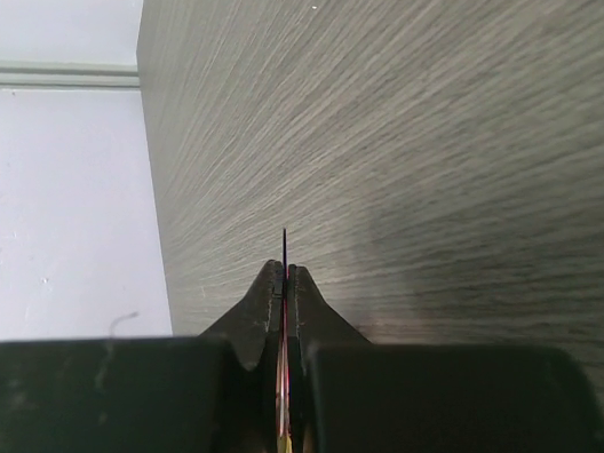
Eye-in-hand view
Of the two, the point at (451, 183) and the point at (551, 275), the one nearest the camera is the point at (551, 275).
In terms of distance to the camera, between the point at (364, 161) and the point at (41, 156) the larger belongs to the point at (41, 156).
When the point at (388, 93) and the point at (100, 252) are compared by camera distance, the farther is the point at (100, 252).
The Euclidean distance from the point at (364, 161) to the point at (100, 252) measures 0.598 m.
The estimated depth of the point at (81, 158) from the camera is 0.664 m.
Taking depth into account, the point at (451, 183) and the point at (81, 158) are 0.666 m apart.
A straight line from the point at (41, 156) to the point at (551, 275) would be 0.706 m long.
